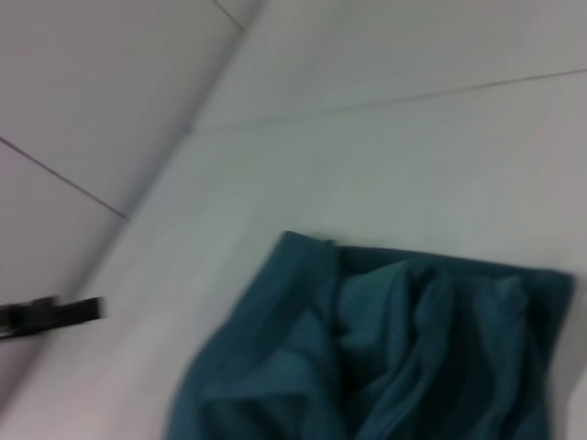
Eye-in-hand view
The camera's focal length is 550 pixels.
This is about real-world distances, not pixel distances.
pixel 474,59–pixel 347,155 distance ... 14.0 cm.
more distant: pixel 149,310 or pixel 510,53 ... Pixel 149,310.
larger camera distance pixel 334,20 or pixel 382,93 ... Pixel 334,20.
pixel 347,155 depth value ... 53.6 cm.
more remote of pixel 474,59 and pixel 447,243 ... Pixel 474,59.
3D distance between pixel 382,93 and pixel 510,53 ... 12.9 cm.
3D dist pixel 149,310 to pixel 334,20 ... 42.2 cm.
